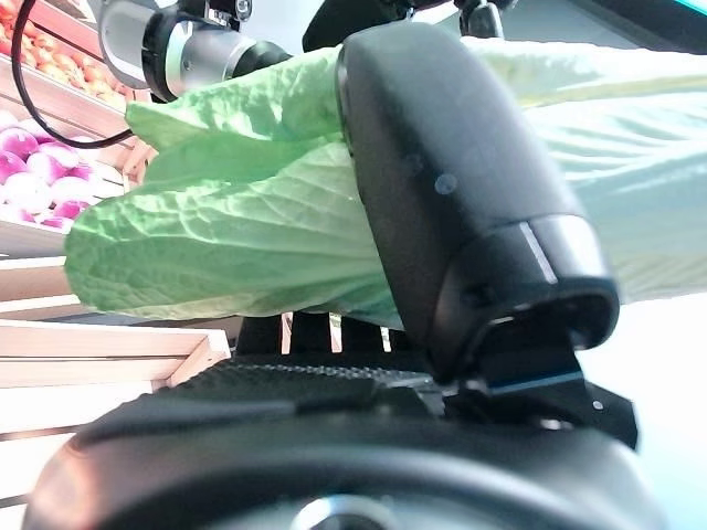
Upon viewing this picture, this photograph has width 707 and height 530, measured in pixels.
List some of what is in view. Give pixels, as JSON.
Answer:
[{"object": "leaves", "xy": [244, 221]}]

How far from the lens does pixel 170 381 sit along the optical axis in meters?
0.547
